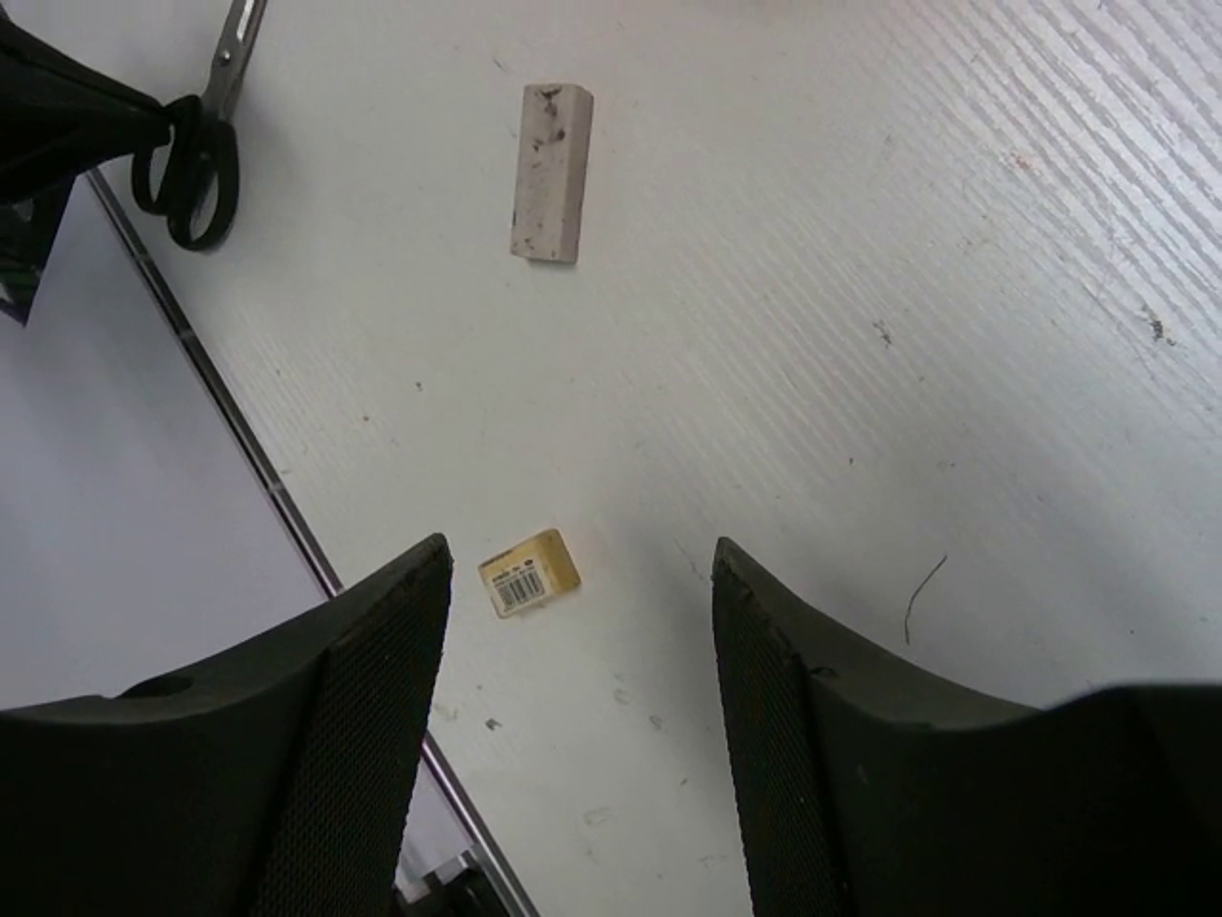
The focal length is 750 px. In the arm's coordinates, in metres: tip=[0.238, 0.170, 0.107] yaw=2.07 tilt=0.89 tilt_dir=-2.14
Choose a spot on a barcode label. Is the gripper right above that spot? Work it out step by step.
Barcode label: at (520, 583)
Spot straight below the gripper: (750, 487)
Error right in the picture ≈ -0.080 m
Error up in the picture ≈ -0.041 m
Picture right, in the arm's axes = (cos(yaw), sin(yaw)) = (cos(2.07), sin(2.07)) = (-0.479, 0.878)
Picture up, in the arm's axes = (-sin(yaw), cos(yaw)) = (-0.878, -0.479)
Move = error right · picture right + error up · picture up = -0.080 · (-0.479, 0.878) + (-0.041) · (-0.878, -0.479) = (0.074, -0.051) m
New position = tip + move = (0.238, 0.170) + (0.074, -0.051) = (0.312, 0.119) m
Length of the move = √(0.074² + (-0.051)²) = 0.090 m
Lined up (within 0.02 m)? 0.090 ≥ 0.02, so no
